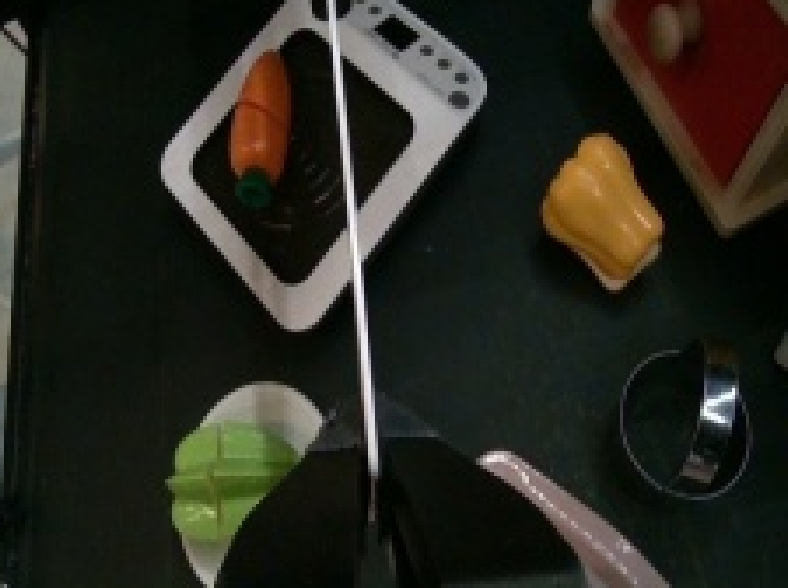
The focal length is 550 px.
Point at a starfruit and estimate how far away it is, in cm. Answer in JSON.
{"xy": [243, 484], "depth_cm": 31.4}
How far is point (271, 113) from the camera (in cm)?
40.6
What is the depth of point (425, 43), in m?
0.425
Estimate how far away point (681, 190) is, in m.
0.363
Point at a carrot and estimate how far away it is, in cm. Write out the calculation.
Position in the image: (267, 117)
Edge pixels: (232, 129), (288, 129)
Size in the image = 288 − 232 = 56 px
Real size ≈ 4.1 cm
Distance from the camera = focal length × real size ÷ size in the image = 550 × 4.1 ÷ 56 = 40.3 cm
